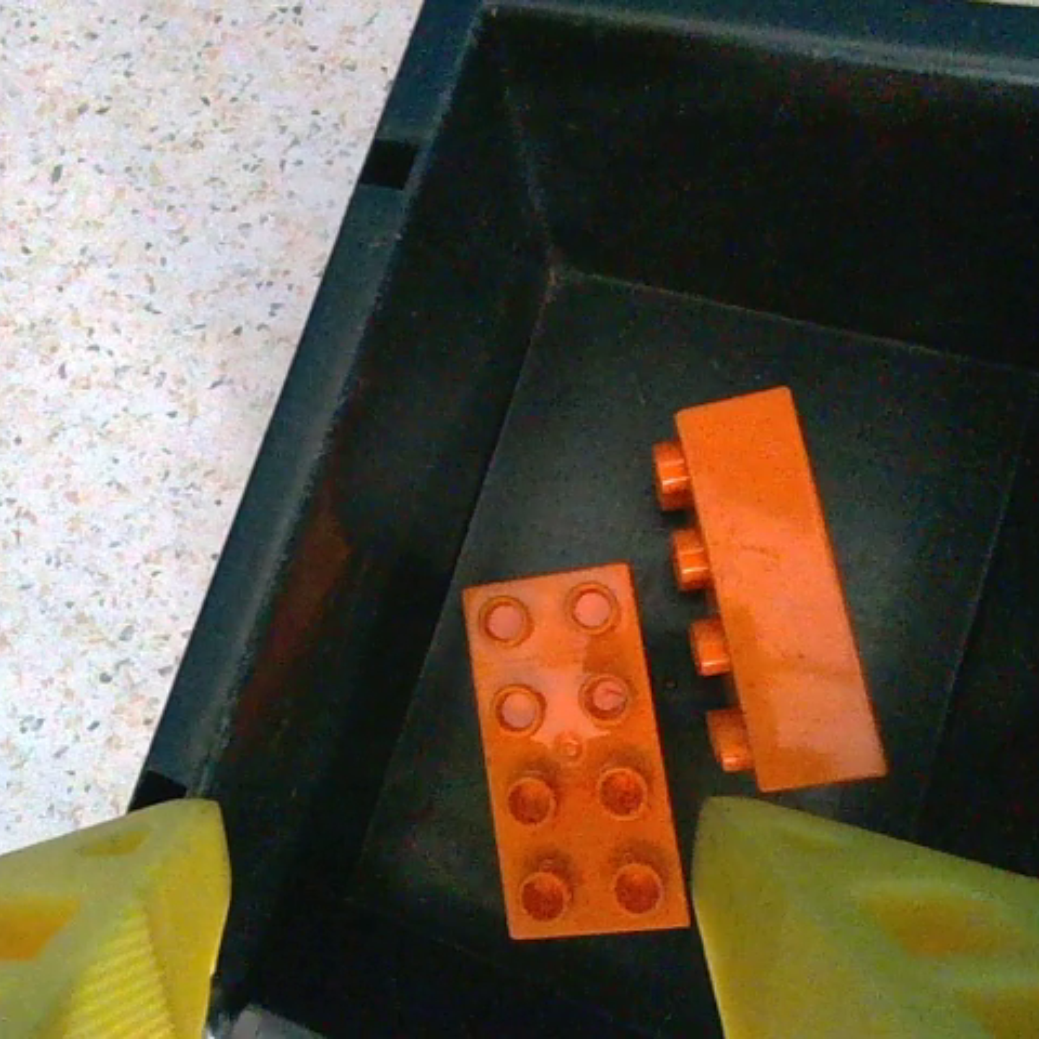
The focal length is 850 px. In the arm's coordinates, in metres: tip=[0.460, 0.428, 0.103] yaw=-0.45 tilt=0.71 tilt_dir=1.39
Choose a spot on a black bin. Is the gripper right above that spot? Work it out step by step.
Black bin: at (293, 585)
Spot straight below the gripper: (533, 796)
Gap right in the image ≈ -0.024 m
Gap up in the image ≈ 0.031 m
Image right, in the arm's axes = (cos(yaw), sin(yaw)) = (cos(-0.45), sin(-0.45)) = (0.900, -0.435)
Image up, in the arm's axes = (-sin(yaw), cos(yaw)) = (0.435, 0.900)
Move = gap right * image right + gap up * image up = -0.024 * (0.900, -0.435) + 0.031 * (0.435, 0.900) = (-0.008, 0.038) m
Target = tip + move = (0.460, 0.428) + (-0.008, 0.038) = (0.452, 0.466) m
Length of the move = sqrt((-0.008)^2 + 0.038^2) = 0.039 m
Lined up (within 0.02 m)? 0.039 >= 0.02, so no
